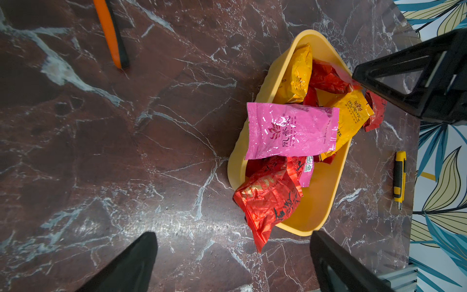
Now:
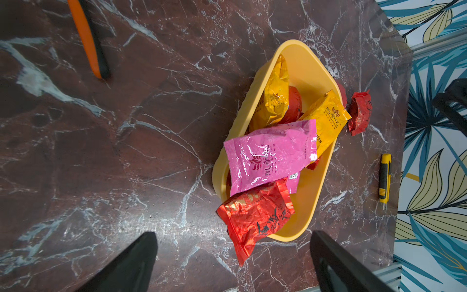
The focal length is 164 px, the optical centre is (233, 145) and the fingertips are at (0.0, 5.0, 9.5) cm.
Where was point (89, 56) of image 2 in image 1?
[111, 46]
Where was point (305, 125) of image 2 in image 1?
[327, 110]
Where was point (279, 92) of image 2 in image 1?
[303, 77]
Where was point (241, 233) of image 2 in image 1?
[258, 220]
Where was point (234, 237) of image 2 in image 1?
[251, 224]
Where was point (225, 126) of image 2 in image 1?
[240, 118]
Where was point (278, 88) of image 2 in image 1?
[303, 73]
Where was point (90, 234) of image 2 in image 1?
[108, 224]
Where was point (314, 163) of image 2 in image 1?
[330, 157]
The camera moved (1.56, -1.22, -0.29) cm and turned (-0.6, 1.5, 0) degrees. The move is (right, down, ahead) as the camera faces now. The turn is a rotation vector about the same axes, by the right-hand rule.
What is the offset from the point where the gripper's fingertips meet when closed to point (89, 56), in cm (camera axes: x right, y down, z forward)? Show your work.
Same point in image 1: (111, 46)
Lens distortion: small
Corrected for the turn = (111, 46) rotated by (0.6, -1.5, 0) degrees = (103, 42)
Shift in x = 103 - 89 = 14 px
Pixels from centre = 103 - 233 = -130 px
Depth = (focal length * move right - pixels from centre * move ahead) / shift = (164 * 1.56 - (-130) * (-0.29)) / 14 = (255.84 - 37.7) / 14 = 218.14 / 14 = 15.6 cm
Right of the camera: about -13.7 cm
Down from the camera: about -8.0 cm
From the fingertips = (right, down, depth) - fingertips = (-13.7, -8.0, 15.6) - (0.0, 5.0, 9.5) = (-13.7, -13.0, 6.1) cm
Between the fingers? no
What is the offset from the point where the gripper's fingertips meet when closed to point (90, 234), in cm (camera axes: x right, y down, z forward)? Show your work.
Same point in image 1: (108, 224)
Lens distortion: small
Corrected for the turn = (108, 224) rotated by (0.6, -1.5, 0) degrees = (102, 223)
Shift in x = 102 - 90 = 12 px
Pixels from centre = 102 - 233 = -131 px
Depth = (focal length * move right - pixels from centre * move ahead) / shift = (164 * 1.56 - (-131) * (-0.29)) / 12 = (255.84 - 37.99) / 12 = 217.85 / 12 = 18.2 cm
Right of the camera: about -15.9 cm
Down from the camera: about 9.3 cm
From the fingertips = (right, down, depth) - fingertips = (-15.9, 9.3, 18.2) - (0.0, 5.0, 9.5) = (-15.9, 4.3, 8.7) cm
Between the fingers? no
